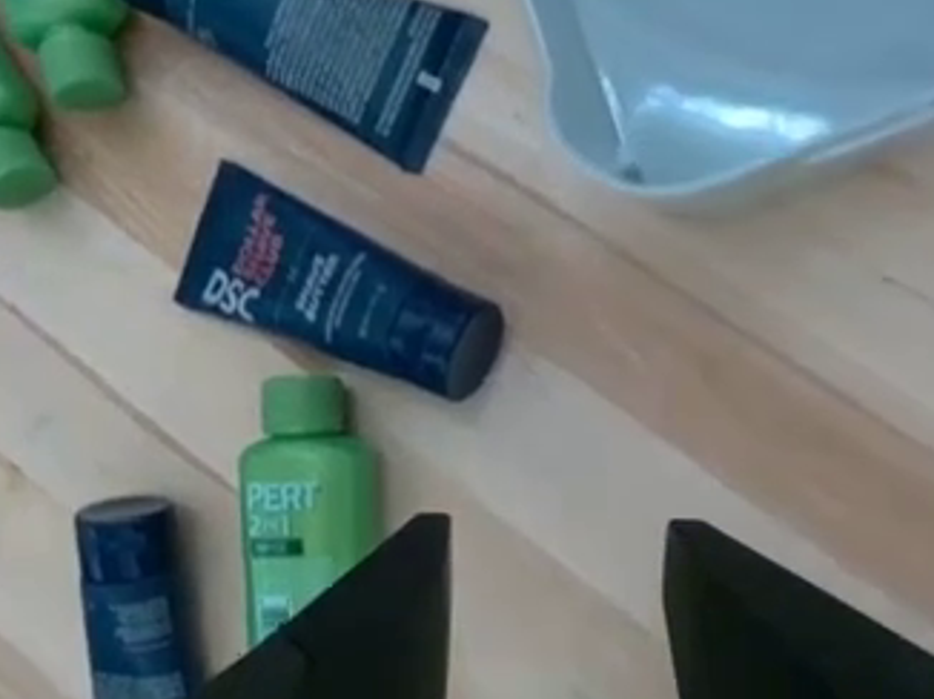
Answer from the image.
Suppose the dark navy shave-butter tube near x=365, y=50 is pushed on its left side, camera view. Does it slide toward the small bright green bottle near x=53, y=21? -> no
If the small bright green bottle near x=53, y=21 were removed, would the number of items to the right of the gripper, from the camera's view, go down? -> no
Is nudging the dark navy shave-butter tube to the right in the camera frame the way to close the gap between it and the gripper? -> yes
